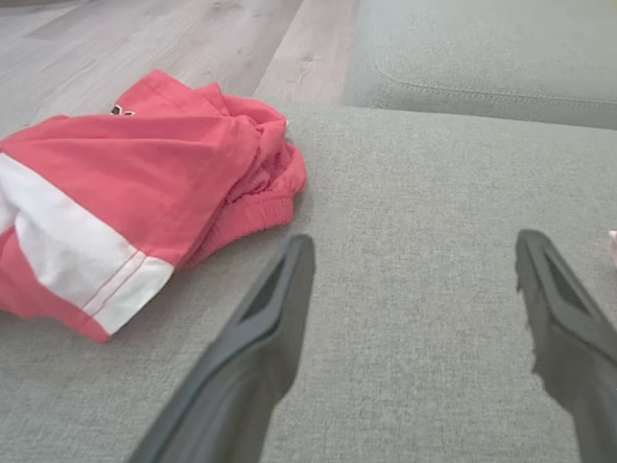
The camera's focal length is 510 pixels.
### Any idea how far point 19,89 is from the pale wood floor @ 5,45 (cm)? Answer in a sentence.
They're about 33.2 cm apart.

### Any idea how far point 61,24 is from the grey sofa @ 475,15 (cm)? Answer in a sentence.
They're about 149.8 cm apart.

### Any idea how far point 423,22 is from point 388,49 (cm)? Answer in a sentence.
They're about 10.1 cm apart.

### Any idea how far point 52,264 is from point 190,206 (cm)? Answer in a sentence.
They're about 6.0 cm apart.

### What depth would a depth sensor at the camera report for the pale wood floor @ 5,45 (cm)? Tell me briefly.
158.6 cm.

